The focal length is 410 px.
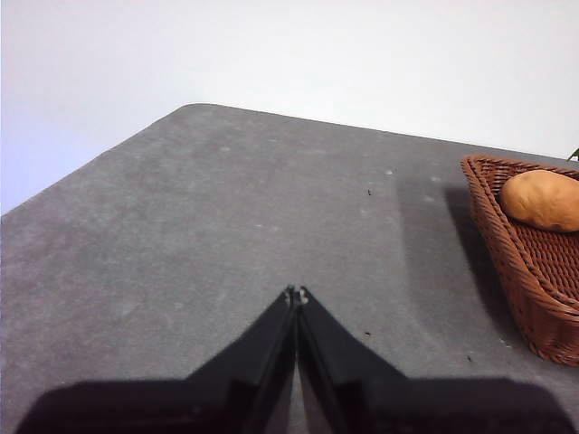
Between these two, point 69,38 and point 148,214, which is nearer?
point 148,214

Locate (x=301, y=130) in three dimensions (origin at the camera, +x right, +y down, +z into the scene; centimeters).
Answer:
(0.9, -14.7, 69.3)

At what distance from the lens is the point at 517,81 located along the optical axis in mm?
681

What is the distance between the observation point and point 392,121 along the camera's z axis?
2.386 ft

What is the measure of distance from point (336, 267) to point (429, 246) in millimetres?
110

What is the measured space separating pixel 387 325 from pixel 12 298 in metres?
0.267

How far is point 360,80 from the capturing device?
2.298 ft

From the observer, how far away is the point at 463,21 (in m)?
0.646

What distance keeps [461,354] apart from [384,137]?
47.7 cm

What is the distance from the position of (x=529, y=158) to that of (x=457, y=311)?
497 mm

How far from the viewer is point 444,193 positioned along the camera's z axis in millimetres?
528

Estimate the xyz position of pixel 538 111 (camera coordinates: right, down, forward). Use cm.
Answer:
(41.1, -18.0, 70.0)

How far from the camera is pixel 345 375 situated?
0.079m

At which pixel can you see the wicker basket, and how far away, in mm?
(520,262), 294 mm

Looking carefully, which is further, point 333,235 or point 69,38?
point 69,38

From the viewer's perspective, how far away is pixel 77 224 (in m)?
0.371

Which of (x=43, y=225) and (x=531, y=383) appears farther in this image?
(x=43, y=225)

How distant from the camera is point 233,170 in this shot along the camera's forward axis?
51.1cm
